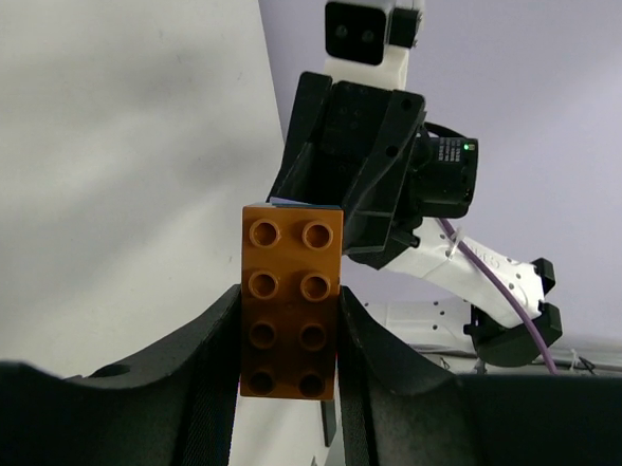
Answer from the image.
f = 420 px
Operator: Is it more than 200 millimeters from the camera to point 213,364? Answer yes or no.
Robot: no
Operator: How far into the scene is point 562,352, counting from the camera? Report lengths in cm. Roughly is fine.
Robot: Maybe 86 centimeters.
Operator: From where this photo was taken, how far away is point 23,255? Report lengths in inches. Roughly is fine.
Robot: Its depth is about 13 inches.
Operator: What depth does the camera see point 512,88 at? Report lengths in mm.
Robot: Depth: 675 millimeters.
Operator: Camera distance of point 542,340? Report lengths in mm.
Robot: It's 457 millimeters away.
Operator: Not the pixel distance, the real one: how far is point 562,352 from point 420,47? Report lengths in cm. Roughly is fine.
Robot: I'd say 68 centimeters.
